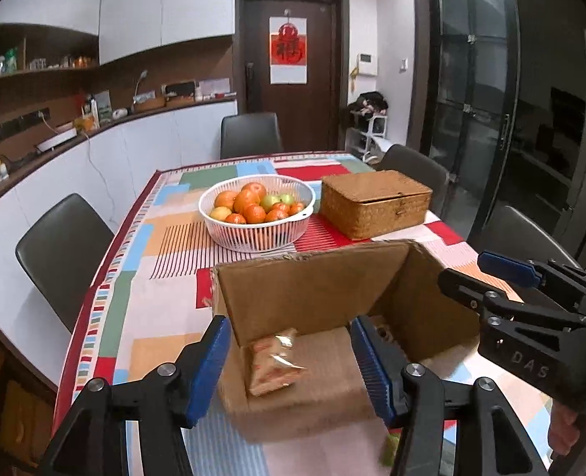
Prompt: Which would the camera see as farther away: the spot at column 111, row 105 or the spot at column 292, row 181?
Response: the spot at column 111, row 105

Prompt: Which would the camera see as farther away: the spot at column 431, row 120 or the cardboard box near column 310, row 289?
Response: the spot at column 431, row 120

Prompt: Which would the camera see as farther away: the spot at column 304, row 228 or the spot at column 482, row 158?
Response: the spot at column 482, row 158

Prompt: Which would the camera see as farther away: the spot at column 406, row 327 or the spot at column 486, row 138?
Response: the spot at column 486, row 138

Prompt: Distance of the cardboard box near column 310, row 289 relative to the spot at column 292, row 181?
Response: 408 millimeters

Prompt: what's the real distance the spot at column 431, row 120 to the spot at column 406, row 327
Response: 1825 millimeters

